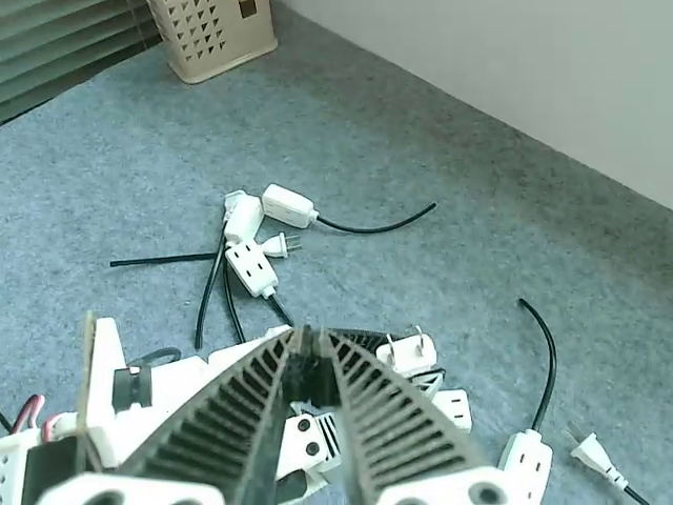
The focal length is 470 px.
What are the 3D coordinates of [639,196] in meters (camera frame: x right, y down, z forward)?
(0.296, -0.058, 0.487)

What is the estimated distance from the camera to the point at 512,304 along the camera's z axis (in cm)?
42.5

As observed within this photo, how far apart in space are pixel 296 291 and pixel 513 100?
0.331 metres

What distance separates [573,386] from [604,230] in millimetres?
169

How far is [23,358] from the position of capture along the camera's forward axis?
404mm

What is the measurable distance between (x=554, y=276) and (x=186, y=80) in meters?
0.489

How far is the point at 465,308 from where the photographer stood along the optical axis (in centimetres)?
42.3

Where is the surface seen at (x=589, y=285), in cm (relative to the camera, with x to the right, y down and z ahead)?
(21.8, 3.0, 43.5)

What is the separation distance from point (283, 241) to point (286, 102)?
21.4 centimetres

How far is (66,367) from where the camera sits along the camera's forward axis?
1.308 ft

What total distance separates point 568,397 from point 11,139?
644 millimetres

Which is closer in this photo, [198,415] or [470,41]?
[198,415]

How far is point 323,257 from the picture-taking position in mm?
455

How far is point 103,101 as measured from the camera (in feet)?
1.920

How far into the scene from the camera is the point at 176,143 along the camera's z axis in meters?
0.541

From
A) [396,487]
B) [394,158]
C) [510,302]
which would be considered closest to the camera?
[396,487]

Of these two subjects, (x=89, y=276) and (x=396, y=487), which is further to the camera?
(x=89, y=276)

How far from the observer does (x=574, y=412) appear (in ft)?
1.219

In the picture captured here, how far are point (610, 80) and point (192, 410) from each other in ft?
1.671

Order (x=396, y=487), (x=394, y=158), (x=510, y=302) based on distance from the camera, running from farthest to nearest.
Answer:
1. (x=394, y=158)
2. (x=510, y=302)
3. (x=396, y=487)

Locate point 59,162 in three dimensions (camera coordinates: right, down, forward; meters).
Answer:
(-0.324, -0.101, 0.529)

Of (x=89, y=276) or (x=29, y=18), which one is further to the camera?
(x=29, y=18)

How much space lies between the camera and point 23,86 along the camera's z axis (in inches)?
24.63
